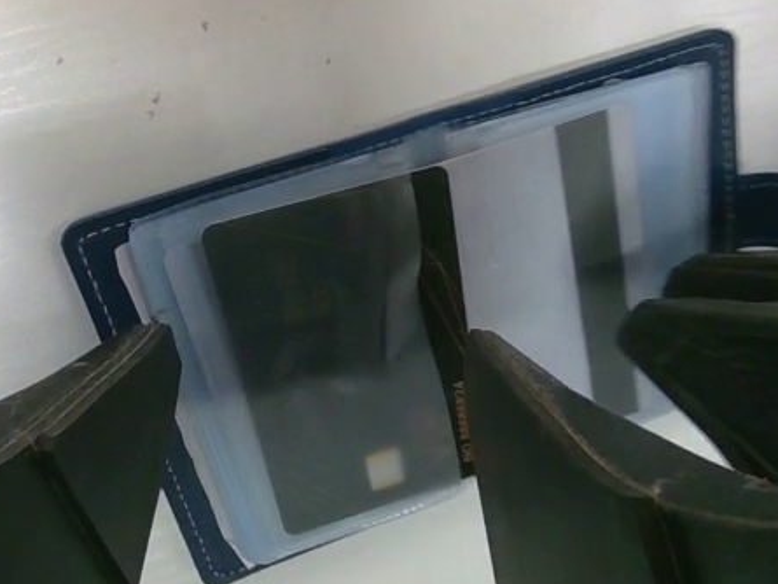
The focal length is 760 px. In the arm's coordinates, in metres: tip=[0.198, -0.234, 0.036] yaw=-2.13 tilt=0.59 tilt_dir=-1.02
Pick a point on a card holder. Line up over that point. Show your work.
Card holder: pixel (502, 217)
Where the gripper would land: (291, 294)
Gap right in the image ≈ 0.051 m
Gap up in the image ≈ 0.013 m
Image right, in the arm's axes = (cos(yaw), sin(yaw)) = (cos(-2.13), sin(-2.13)) = (-0.531, -0.848)
Image up, in the arm's axes = (-sin(yaw), cos(yaw)) = (0.848, -0.531)
Move = gap right · image right + gap up · image up = 0.051 · (-0.531, -0.848) + 0.013 · (0.848, -0.531) = (-0.016, -0.050) m
Target = tip + move = (0.198, -0.234) + (-0.016, -0.050) = (0.182, -0.284) m
Length of the move = √((-0.016)² + (-0.050)²) = 0.052 m
Lined up to begin with (within 0.02 m)? 0.052 ≥ 0.02, so no
